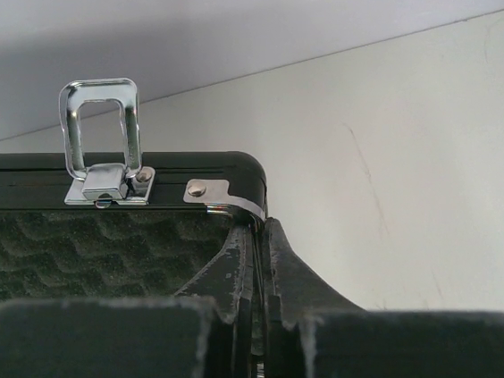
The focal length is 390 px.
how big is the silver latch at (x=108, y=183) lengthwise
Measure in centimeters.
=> 4.2 centimeters
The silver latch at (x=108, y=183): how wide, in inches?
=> 1.0 inches
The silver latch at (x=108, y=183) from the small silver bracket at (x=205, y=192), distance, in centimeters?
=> 3.3 centimeters
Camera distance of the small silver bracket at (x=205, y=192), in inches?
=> 5.3 inches
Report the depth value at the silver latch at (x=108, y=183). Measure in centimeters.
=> 13.2 centimeters
